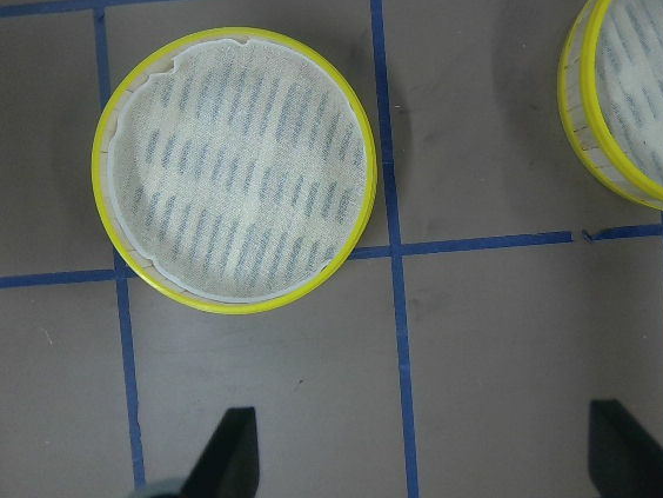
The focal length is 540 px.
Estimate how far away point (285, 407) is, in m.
0.481
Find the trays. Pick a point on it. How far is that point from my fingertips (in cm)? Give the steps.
Where the fingertips would meet: at (420, 416), depth: about 16.0 cm
Trays: at (236, 168), depth: about 44.4 cm
Forward = object depth - fingertip depth = 44.4 - 16.0 = 28.4 cm
Right of the fingertips: about -13.0 cm
Down from the fingertips: about -9.5 cm
Straight-line distance = sqrt(forward^2 + right^2 + down^2) = sqrt(28.4^2 + (-13.0)^2 + (-9.5)^2) = 32.6 cm
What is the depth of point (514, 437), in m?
0.480
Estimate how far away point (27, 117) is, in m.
0.476
